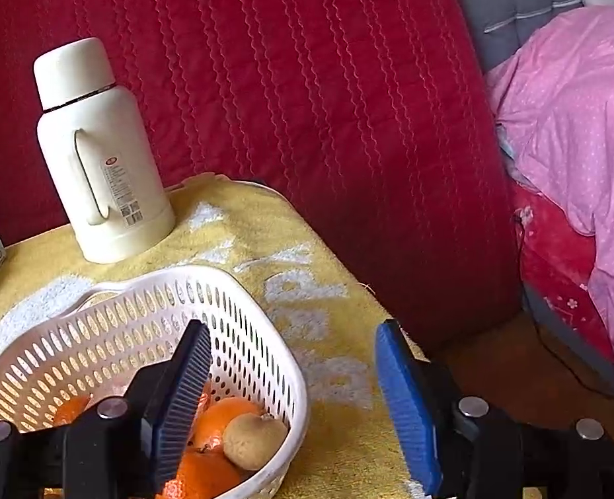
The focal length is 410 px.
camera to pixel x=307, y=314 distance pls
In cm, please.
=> Its depth is about 29.9 centimeters.
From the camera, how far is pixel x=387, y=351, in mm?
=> It's roughly 113 millimeters from the lens.
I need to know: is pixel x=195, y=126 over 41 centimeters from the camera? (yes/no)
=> yes
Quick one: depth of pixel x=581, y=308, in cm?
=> It's about 85.9 centimeters away.
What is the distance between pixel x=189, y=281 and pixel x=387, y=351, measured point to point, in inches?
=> Roughly 6.3 inches in a straight line.
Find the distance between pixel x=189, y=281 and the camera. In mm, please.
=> Maybe 241 millimeters.
